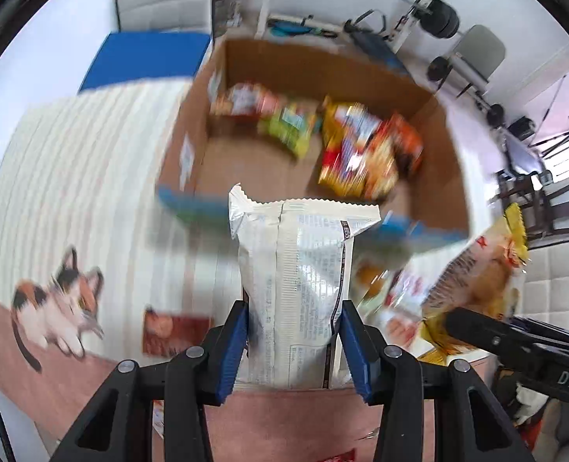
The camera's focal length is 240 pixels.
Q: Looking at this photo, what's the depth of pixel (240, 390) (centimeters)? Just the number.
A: 25.8
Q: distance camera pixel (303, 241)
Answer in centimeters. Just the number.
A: 10.7
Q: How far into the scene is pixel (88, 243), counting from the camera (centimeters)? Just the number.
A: 25.6
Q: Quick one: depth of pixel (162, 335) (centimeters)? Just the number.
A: 25.2
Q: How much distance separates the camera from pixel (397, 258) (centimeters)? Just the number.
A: 33.3
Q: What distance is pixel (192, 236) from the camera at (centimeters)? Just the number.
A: 28.7
